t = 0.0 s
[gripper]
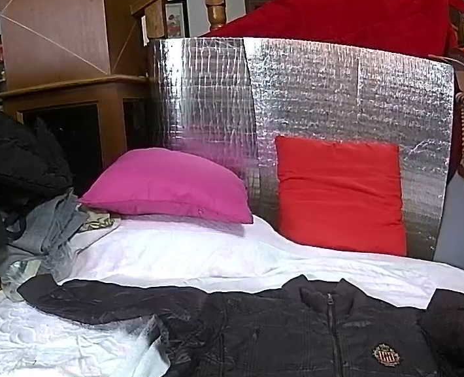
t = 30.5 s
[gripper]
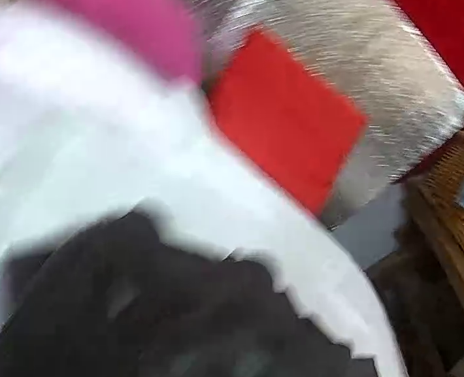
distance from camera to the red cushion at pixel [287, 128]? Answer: About 989 mm.
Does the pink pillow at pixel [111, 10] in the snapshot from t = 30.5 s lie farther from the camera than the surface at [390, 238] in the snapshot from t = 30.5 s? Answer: No.
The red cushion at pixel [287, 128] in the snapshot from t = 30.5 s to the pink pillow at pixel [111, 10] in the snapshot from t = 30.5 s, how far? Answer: About 528 mm.
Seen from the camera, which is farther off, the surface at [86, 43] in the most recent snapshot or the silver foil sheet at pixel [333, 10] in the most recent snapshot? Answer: The silver foil sheet at pixel [333, 10] in the most recent snapshot.
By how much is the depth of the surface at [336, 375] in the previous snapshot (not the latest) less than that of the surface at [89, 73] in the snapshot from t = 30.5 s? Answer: 103 mm.
